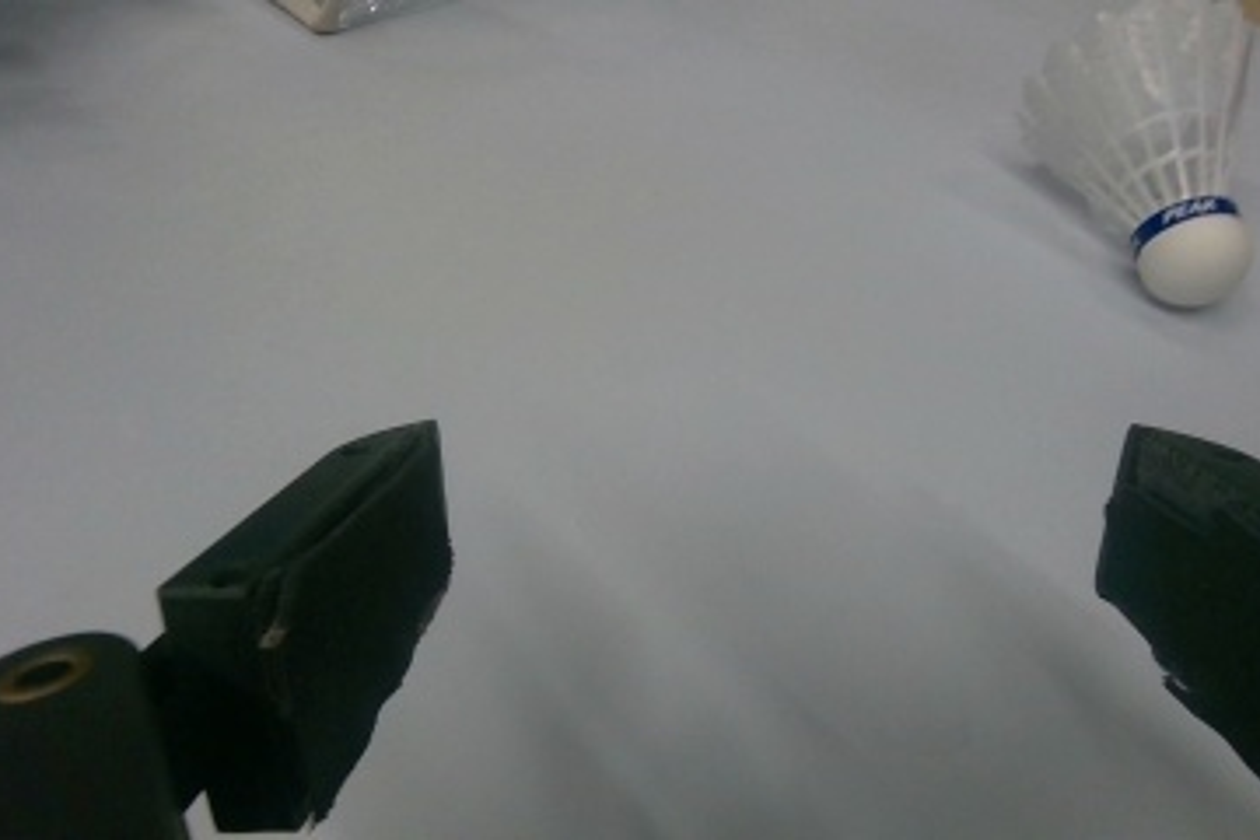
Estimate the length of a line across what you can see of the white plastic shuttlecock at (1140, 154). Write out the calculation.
Real size ≈ 5.2 cm
Edges: (1038, 156), (1227, 153)
Size in the image = √((1227 − 1038)² + (156 − 153)²) = 189 px
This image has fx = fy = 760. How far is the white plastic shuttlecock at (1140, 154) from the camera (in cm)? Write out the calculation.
Distance from the camera = focal length × real size / size in the image = 760 × 5.2 / 189 = 20.9 cm
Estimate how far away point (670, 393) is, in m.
0.19
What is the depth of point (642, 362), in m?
0.20
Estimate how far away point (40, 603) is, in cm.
15.5
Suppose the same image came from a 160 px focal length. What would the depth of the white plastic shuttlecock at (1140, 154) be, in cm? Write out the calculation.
Distance from the camera = focal length × real size / size in the image = 160 × 5.2 / 189 = 4.4 cm
